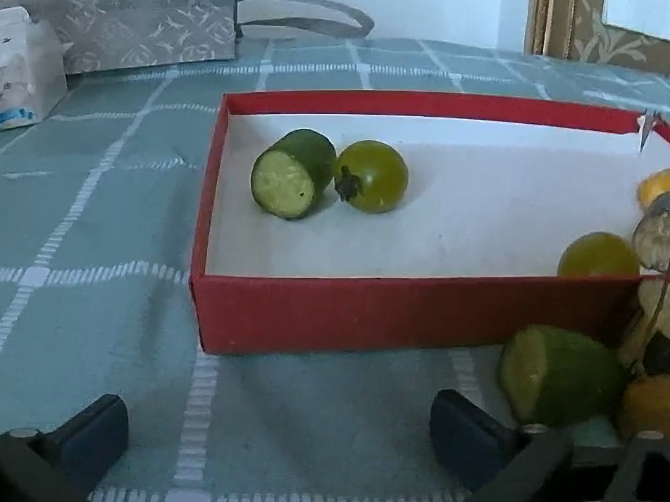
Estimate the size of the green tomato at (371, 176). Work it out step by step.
True size ≈ 3.4 cm
Endpoints: (371, 140), (371, 212)
Size in the image = 212 - 140 = 72 px
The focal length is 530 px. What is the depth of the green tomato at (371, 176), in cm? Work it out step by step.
Distance = focal length * true size / size in the image = 530 * 3.4 / 72 = 25.0 cm
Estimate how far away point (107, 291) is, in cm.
21.1
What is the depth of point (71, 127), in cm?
37.1
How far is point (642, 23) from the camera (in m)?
0.62
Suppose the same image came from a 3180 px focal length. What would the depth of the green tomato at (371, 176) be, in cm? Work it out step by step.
Distance = focal length * true size / size in the image = 3180 * 3.4 / 72 = 150.2 cm
